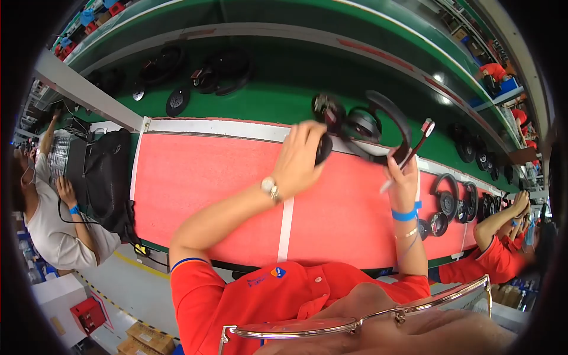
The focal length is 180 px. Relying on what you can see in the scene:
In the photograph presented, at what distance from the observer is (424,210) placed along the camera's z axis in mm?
401

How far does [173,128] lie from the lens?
1.217 ft

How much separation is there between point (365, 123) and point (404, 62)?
47.0cm

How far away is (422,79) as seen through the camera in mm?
440

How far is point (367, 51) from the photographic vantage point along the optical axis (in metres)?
0.422

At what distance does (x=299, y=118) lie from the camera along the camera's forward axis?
47.7 centimetres

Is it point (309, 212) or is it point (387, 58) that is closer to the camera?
point (309, 212)

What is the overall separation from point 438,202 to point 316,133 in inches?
17.90

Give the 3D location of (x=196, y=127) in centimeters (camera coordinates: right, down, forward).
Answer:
(-21.3, -12.9, 37.6)

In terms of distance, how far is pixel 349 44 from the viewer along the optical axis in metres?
0.424

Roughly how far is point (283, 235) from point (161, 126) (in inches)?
16.02

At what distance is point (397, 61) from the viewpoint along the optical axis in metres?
0.427

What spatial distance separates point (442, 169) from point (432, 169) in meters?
0.057

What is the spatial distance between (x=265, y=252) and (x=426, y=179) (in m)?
0.484

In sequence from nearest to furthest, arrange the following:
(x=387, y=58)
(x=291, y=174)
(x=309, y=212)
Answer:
1. (x=291, y=174)
2. (x=309, y=212)
3. (x=387, y=58)

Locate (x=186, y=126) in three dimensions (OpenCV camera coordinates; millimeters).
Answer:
(-242, -133, 373)

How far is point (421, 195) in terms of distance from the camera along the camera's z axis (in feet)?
1.342

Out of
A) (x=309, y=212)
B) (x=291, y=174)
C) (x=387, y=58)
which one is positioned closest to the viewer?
(x=291, y=174)

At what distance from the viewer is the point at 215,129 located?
379mm

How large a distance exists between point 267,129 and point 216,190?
173 millimetres

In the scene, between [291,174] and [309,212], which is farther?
[309,212]

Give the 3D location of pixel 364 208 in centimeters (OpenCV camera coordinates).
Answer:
(18.0, 6.1, 39.3)
